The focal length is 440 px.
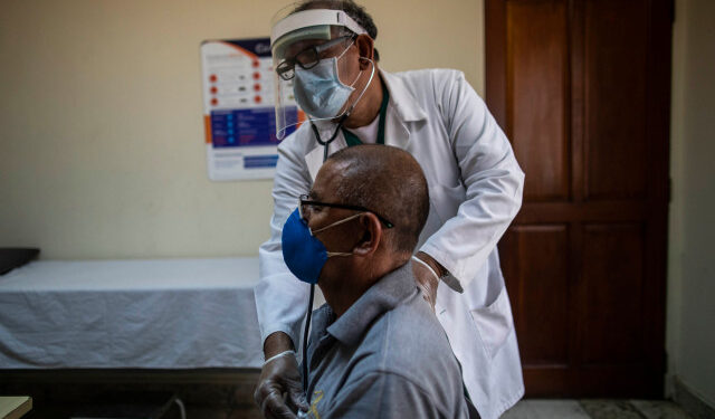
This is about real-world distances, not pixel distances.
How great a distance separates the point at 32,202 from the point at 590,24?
10.5ft

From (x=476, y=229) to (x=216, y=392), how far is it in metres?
2.03

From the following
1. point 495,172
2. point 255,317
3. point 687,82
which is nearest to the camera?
point 495,172

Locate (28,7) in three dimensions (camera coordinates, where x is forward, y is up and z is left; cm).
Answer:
(247, 113, 184)

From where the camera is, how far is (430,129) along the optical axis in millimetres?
1221

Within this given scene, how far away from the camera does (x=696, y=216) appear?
2.19 m

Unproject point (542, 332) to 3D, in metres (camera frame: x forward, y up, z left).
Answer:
(2.40, -0.67, -1.00)

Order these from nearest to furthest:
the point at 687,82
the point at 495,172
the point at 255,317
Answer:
the point at 495,172, the point at 255,317, the point at 687,82

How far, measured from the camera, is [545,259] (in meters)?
2.37

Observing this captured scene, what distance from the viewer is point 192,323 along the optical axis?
6.23 feet

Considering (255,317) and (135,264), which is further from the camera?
(135,264)

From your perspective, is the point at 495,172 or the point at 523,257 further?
the point at 523,257

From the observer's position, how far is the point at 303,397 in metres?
0.91

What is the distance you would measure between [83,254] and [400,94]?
7.33 feet

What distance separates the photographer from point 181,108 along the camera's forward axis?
244 centimetres

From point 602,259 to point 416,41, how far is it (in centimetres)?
153

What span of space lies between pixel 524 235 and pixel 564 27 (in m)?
1.09

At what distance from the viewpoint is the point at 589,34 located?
7.43ft

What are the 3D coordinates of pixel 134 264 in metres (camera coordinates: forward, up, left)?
(2.36, -0.29, 1.19)

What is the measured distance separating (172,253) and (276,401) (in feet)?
6.18

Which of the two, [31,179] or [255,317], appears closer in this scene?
[255,317]

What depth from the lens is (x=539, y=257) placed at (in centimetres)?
237

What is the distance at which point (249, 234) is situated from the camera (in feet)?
8.14
